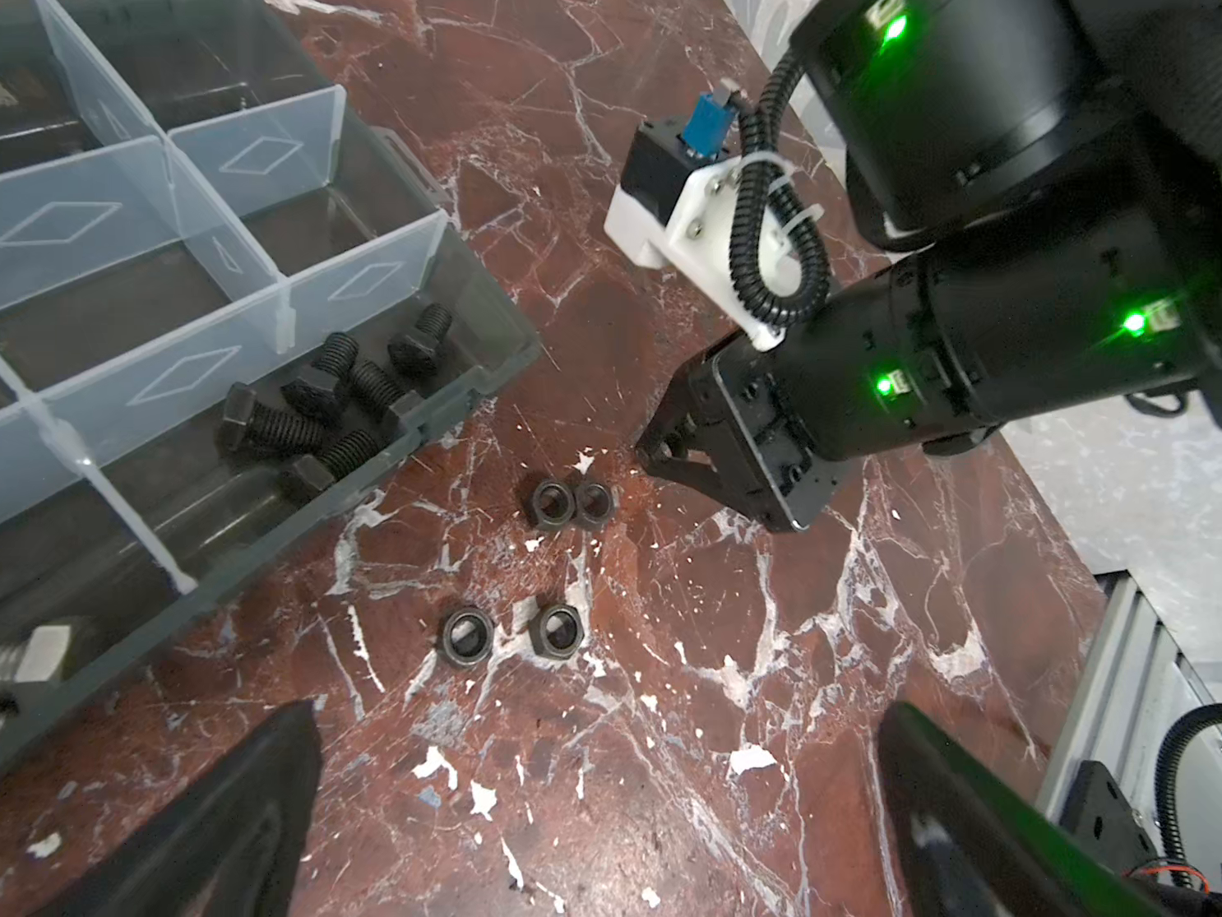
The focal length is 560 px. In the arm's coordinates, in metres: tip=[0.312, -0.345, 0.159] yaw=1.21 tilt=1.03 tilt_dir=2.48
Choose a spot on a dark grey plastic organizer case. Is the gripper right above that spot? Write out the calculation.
Dark grey plastic organizer case: at (106, 240)
Where the gripper would land: (423, 742)
Gap right in the picture ~ -0.143 m
Gap up in the picture ~ 0.152 m
Picture right, in the arm's axes = (cos(yaw), sin(yaw)) = (cos(1.21), sin(1.21)) = (0.353, 0.936)
Picture up, in the arm's axes = (-sin(yaw), cos(yaw)) = (-0.936, 0.353)
Move = gap right * picture right + gap up * picture up = -0.143 * (0.353, 0.936) + 0.152 * (-0.936, 0.353) = (-0.193, -0.080) m
Target = tip + move = (0.312, -0.345) + (-0.193, -0.080) = (0.119, -0.425) m
Length of the move = sqrt((-0.193)**2 + (-0.080)**2) = 0.209 m
Lined up (within 0.02 m)? 0.209 >= 0.02, so no
